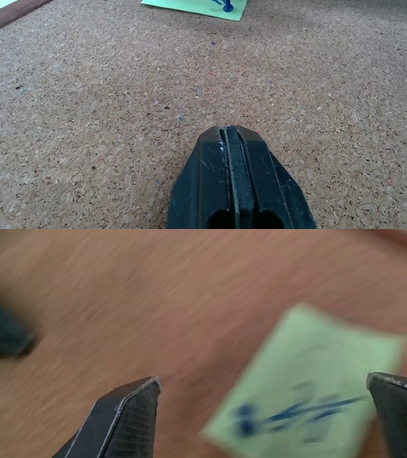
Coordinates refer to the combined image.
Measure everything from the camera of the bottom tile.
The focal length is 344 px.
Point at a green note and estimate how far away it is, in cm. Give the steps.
Location: (312, 416)
Opposite edges: (248, 365), (369, 424)
Size in the image = √((369 − 248)² + (424 − 365)²) = 135 px
Physical size ≈ 5.3 cm
Depth = focal length × physical size ÷ size in the image = 344 × 5.3 ÷ 135 = 13.5 cm
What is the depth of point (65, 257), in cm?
20.0
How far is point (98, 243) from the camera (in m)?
0.20
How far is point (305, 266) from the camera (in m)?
0.17
